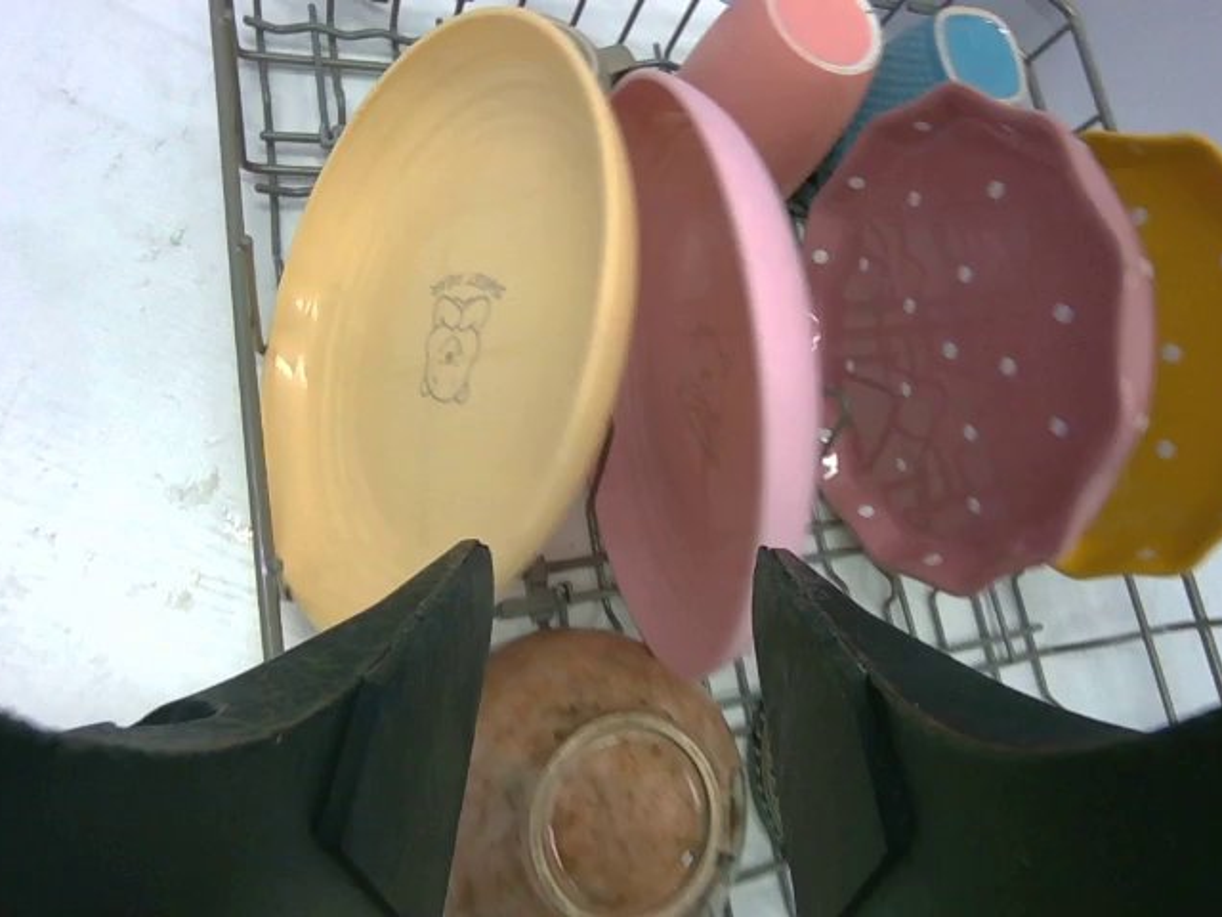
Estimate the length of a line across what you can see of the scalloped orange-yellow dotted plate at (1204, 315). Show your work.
Real span ≈ 16.4 cm
Edges: (1189, 571), (1214, 145)
Apparent span = √((1214 - 1189)² + (571 - 145)²) = 427 px
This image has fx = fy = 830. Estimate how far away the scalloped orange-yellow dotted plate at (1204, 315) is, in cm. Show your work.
Distance from the camera = focal length · real span / apparent span = 830 · 16.4 / 427 = 31.9 cm
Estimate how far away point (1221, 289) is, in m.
0.320
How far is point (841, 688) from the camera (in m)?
0.087
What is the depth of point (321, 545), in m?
0.287
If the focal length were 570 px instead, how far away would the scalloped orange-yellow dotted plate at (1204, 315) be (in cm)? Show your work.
Distance from the camera = focal length · real span / apparent span = 570 · 16.4 / 427 = 21.9 cm
